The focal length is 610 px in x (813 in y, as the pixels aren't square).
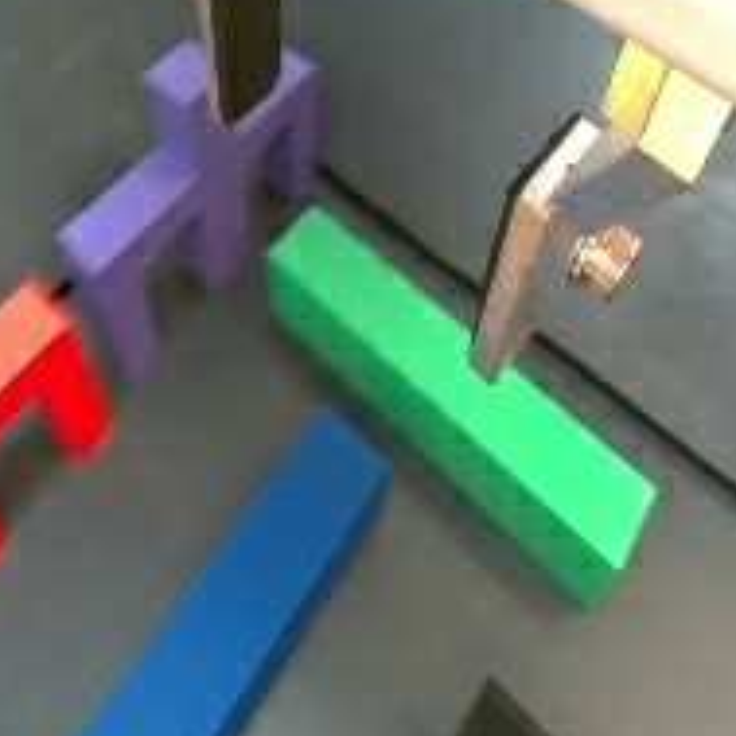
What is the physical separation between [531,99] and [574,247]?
24.8 centimetres

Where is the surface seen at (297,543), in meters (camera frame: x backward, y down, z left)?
(-0.254, 0.054, 0.029)

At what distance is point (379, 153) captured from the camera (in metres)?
0.378

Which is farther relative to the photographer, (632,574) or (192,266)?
(192,266)

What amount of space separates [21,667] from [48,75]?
0.237 meters

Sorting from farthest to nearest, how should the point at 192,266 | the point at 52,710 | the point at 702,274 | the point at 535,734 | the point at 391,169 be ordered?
the point at 391,169 > the point at 192,266 > the point at 702,274 > the point at 52,710 > the point at 535,734

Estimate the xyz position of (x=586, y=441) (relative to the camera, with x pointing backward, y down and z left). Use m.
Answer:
(-0.285, 0.025, -0.098)

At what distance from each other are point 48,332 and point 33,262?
0.336ft

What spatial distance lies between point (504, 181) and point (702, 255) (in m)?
0.103

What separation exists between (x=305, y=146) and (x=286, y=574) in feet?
0.676

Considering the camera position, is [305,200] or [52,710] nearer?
[52,710]

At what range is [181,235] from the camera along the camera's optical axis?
1.215 feet

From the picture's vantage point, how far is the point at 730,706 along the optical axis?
27.7 cm

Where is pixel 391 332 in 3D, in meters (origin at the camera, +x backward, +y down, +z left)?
(-0.304, -0.013, -0.011)

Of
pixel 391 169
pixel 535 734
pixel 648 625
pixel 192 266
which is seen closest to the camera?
pixel 535 734

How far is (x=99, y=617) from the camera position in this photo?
270 mm

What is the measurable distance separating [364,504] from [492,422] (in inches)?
2.64

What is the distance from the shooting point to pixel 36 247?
1.093ft

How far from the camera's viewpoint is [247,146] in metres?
0.322

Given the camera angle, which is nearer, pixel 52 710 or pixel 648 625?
pixel 52 710

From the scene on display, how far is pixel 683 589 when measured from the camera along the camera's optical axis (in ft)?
0.976

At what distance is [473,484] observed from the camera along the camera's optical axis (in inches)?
11.87

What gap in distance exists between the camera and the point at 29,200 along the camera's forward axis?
1.075 feet
